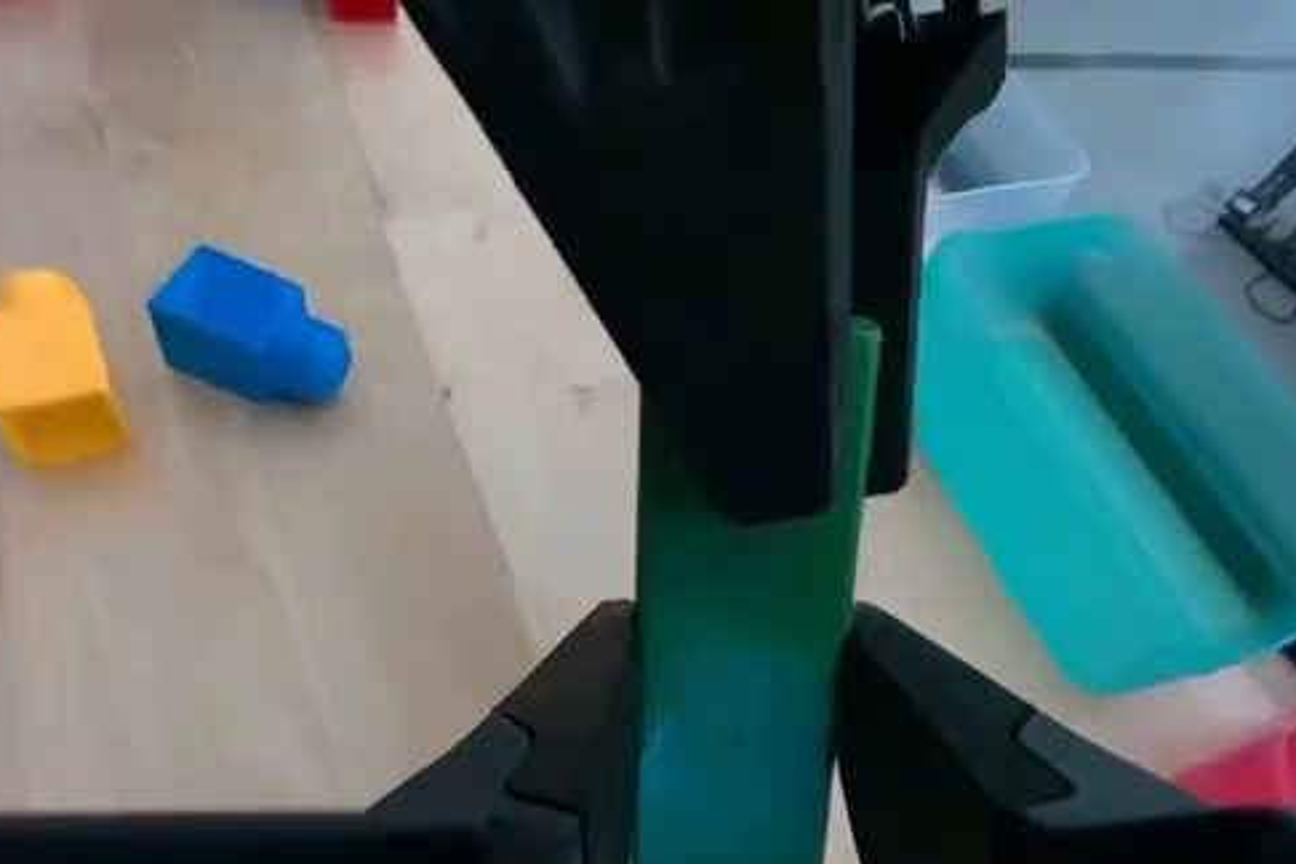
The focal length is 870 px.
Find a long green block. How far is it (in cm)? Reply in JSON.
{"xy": [745, 588], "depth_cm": 9.0}
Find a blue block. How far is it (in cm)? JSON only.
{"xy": [244, 337], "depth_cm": 27.2}
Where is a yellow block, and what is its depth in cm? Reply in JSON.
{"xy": [46, 388], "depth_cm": 24.6}
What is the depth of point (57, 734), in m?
0.23
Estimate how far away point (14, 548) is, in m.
0.25
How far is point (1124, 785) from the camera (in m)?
0.06
